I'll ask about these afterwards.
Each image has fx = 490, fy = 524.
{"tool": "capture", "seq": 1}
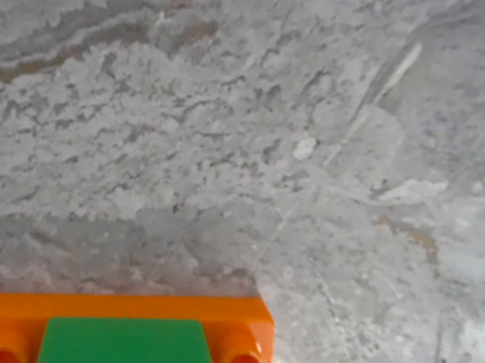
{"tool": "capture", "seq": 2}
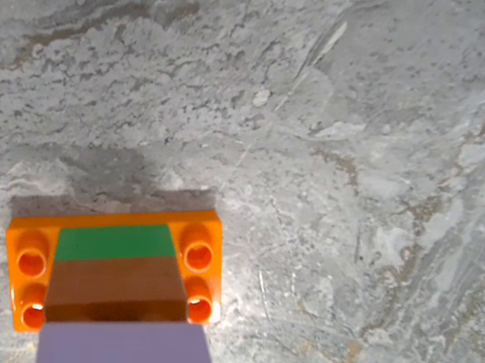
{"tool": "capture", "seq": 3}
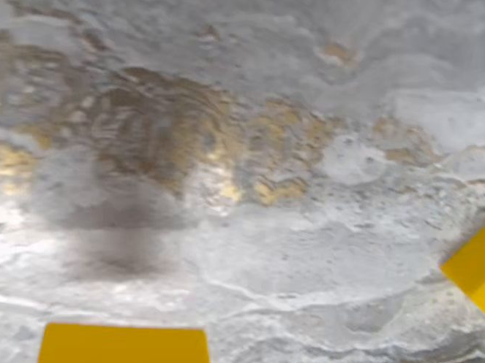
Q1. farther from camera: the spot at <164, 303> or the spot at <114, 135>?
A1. the spot at <164, 303>

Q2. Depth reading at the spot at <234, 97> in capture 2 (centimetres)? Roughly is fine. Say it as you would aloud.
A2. fifteen centimetres

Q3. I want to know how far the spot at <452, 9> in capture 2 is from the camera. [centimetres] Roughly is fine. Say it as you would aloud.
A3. sixteen centimetres

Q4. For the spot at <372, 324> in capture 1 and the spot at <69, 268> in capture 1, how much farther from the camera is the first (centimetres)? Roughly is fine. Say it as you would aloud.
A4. two centimetres

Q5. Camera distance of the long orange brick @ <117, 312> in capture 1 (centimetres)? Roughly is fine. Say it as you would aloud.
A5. ten centimetres

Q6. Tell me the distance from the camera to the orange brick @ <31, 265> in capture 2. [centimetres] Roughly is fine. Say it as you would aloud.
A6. thirteen centimetres

